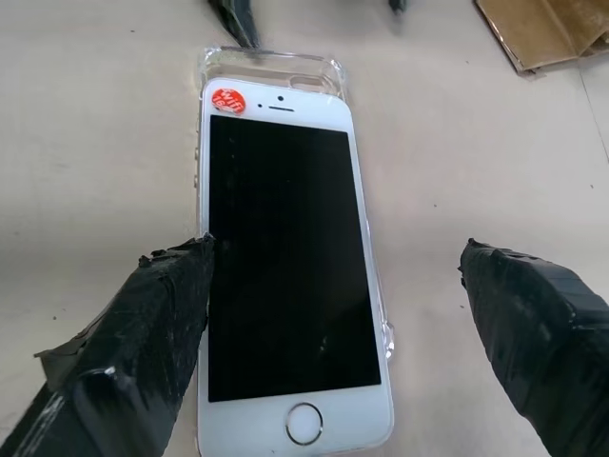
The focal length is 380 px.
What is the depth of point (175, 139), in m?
0.126
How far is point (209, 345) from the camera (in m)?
0.101
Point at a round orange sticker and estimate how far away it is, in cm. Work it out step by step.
Location: (226, 99)
Edges: (212, 95), (244, 104)
Apparent size = sqrt((244 - 212)^2 + (104 - 95)^2) = 33 px
Physical size: about 1.1 cm
Depth = focal length * physical size / apparent size = 380 * 1.1 / 33 = 12.7 cm
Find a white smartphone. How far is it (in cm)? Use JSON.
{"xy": [295, 373], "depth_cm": 10.7}
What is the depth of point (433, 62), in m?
0.183
